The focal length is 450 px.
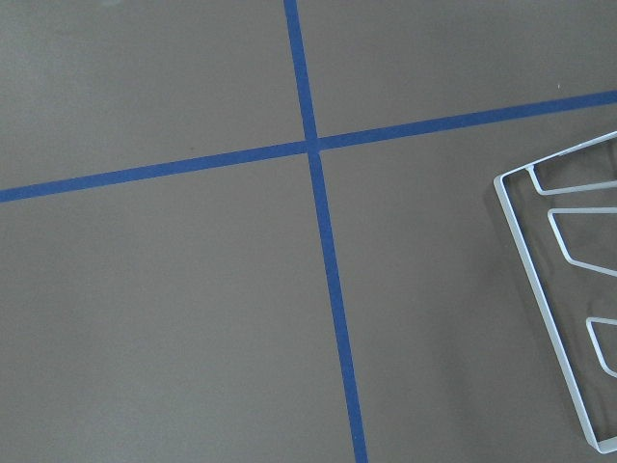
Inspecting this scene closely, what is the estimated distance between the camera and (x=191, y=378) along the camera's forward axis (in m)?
0.37

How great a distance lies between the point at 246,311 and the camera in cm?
36.6

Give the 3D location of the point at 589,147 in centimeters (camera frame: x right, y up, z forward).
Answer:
(22.2, 6.8, 35.2)

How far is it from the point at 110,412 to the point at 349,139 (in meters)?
0.30

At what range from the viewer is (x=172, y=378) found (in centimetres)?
36.9

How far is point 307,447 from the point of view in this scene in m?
0.37

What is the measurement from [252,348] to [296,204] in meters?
0.12

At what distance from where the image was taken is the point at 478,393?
36.0 cm

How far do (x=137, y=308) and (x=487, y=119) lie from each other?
12.67 inches

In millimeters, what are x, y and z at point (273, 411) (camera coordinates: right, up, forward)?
(-29, -146, 366)

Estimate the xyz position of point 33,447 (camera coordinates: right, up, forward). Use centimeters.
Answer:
(-23.2, -18.0, 37.5)

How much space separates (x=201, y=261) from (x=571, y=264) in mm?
297

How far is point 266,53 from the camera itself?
1.186 feet

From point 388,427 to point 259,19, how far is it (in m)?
0.35

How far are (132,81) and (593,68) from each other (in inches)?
14.54

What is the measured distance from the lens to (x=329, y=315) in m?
0.36

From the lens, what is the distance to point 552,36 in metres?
0.35

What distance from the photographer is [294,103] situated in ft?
1.19
